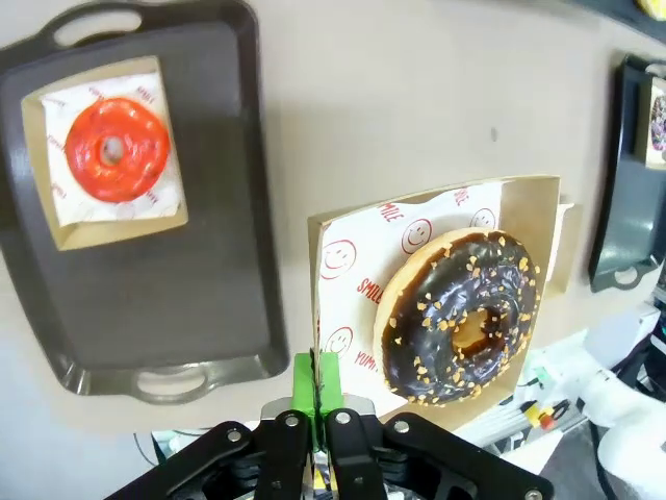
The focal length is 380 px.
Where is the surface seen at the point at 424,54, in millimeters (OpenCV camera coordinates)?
(90, -197, 328)

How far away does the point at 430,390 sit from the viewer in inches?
6.21

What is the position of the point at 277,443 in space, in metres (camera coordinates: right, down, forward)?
(-0.014, 0.049, 0.089)

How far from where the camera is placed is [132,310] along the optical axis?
359mm

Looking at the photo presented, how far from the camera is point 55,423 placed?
0.396 meters

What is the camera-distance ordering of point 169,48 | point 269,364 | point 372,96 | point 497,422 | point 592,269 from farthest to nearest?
1. point 497,422
2. point 592,269
3. point 269,364
4. point 372,96
5. point 169,48

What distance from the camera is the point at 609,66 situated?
0.378 metres

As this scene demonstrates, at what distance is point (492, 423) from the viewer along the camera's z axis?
0.888 m

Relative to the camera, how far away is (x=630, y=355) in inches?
67.10

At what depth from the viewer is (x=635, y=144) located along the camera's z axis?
1.429ft

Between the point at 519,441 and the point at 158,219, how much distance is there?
3.778 ft

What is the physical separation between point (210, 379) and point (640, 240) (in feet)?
2.439

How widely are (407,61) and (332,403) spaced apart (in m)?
0.328

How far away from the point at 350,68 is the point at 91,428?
556mm

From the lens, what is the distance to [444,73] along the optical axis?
0.341m

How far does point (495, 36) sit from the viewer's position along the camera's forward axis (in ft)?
1.093

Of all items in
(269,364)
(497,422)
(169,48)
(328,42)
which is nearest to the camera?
(169,48)

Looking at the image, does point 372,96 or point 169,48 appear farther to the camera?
point 372,96

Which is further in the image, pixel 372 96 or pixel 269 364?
pixel 269 364

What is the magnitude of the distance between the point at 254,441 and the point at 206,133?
0.929ft

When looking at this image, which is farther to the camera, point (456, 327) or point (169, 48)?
point (169, 48)

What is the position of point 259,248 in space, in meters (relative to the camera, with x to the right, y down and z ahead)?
(-0.071, -0.006, 0.365)

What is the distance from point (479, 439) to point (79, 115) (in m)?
1.096
